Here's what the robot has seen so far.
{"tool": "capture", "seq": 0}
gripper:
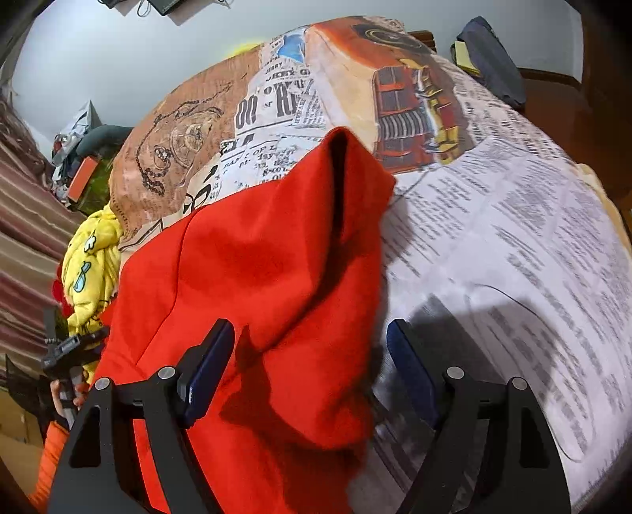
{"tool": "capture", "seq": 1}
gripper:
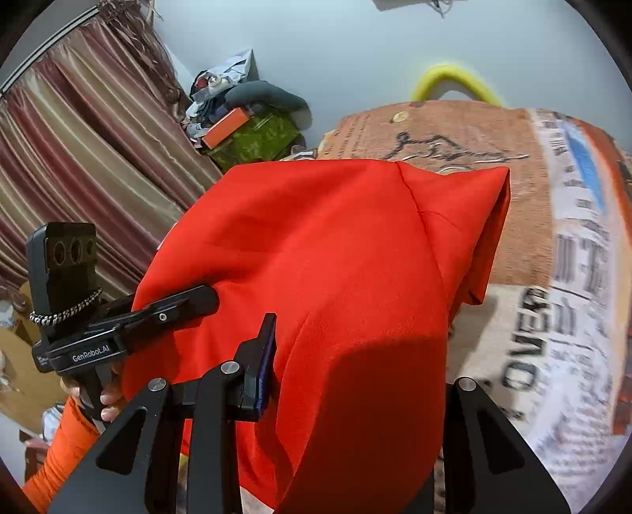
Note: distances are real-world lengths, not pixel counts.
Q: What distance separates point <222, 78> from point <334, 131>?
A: Roughly 1173 millimetres
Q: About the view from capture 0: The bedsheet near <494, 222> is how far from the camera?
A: Roughly 110 millimetres
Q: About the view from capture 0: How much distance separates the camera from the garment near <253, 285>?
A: Roughly 128 millimetres
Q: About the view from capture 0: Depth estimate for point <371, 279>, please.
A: Roughly 110 millimetres
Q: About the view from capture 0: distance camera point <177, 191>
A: Roughly 414 millimetres
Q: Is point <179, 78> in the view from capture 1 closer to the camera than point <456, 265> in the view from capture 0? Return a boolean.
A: False
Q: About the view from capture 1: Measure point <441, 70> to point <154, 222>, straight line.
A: Roughly 1816 millimetres
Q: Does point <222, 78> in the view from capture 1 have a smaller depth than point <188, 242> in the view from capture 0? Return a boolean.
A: False
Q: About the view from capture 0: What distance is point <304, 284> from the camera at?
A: Roughly 104 millimetres
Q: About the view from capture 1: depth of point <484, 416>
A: Roughly 50 millimetres
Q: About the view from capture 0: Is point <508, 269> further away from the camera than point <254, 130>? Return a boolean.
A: False
